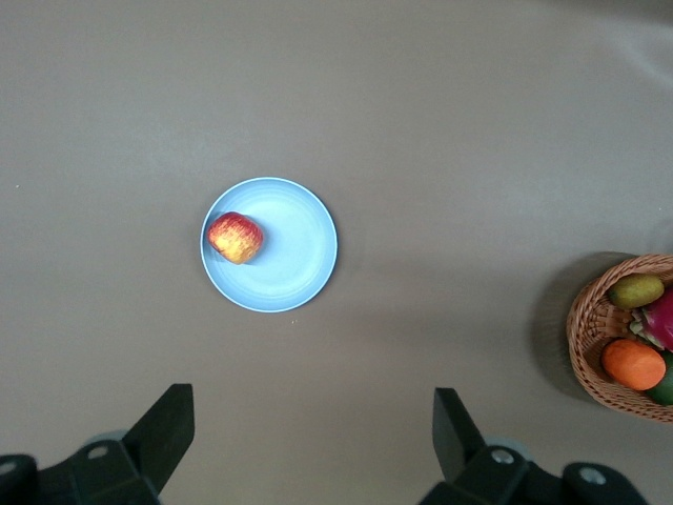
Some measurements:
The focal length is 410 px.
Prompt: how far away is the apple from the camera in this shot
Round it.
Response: 0.55 m

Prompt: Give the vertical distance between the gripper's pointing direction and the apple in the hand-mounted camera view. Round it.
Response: up: 0.06 m

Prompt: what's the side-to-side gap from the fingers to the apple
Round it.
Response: left: 0.13 m

